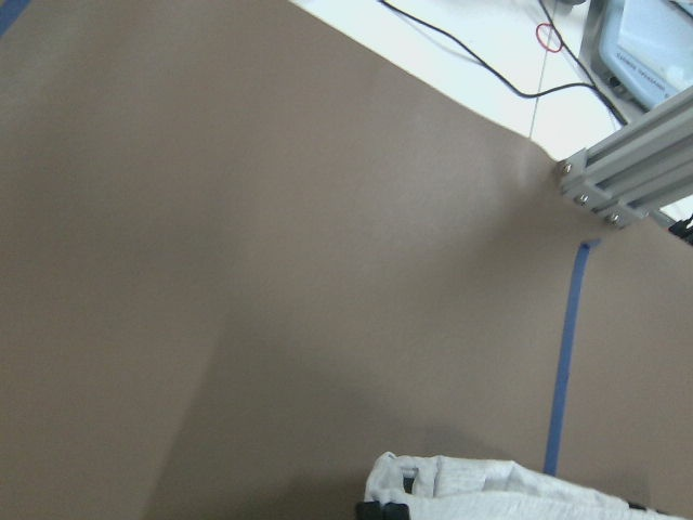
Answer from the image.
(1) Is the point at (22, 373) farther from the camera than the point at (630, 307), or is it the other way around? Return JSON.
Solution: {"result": "point at (630, 307)"}
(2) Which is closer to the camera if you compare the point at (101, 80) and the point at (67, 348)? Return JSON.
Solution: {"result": "point at (67, 348)"}
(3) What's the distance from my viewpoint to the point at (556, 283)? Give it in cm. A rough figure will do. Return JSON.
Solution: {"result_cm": 35}
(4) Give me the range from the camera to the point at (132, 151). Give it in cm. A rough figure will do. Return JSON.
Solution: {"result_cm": 27}
